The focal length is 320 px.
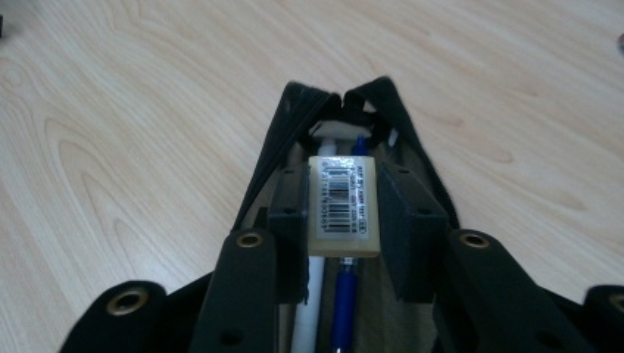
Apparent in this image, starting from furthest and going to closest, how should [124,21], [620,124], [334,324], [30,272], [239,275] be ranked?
1. [124,21]
2. [620,124]
3. [30,272]
4. [334,324]
5. [239,275]

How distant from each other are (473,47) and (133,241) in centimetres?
29.9

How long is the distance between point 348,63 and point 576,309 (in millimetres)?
237

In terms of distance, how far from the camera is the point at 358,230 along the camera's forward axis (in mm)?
99

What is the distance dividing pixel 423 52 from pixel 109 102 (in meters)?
0.26

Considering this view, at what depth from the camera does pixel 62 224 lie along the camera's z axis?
0.701 ft

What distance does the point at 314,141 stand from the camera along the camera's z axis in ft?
0.72

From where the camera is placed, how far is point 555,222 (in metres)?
0.20

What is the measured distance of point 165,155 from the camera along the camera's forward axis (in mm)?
234

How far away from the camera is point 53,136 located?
9.70 inches

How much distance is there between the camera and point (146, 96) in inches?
10.20

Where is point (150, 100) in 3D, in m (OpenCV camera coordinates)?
(-0.129, -0.061, 0.257)

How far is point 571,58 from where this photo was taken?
0.26 meters

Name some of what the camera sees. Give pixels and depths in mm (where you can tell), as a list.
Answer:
- pale eraser (342, 203): 106 mm
- case (295, 140): 163 mm
- white pen (309, 309)
- blue pen (342, 309): 175 mm

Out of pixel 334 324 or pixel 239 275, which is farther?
pixel 334 324

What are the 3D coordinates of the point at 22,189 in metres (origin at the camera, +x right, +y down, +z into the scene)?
(-0.206, 0.009, 0.227)

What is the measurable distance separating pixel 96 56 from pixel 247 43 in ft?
0.45
